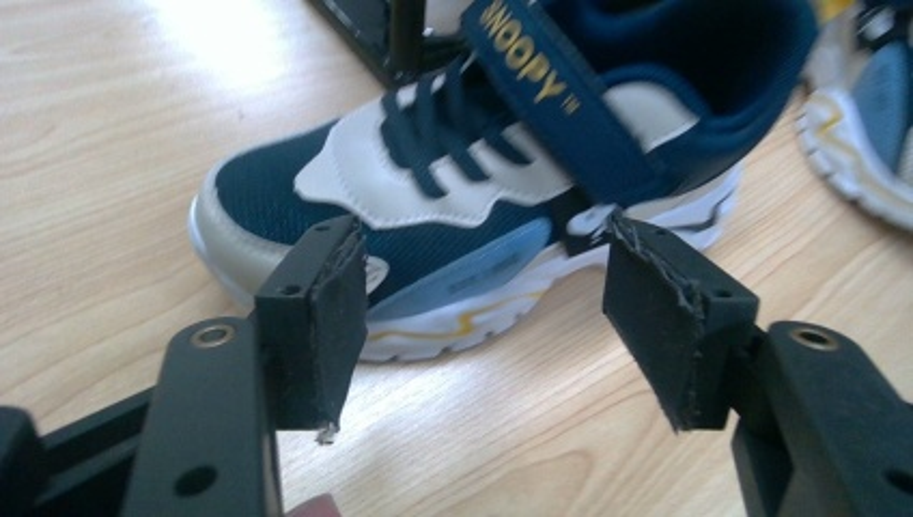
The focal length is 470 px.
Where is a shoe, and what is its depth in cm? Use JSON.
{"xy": [606, 104], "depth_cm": 12.7}
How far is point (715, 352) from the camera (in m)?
0.077
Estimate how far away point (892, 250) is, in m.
0.233
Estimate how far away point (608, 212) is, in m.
0.143
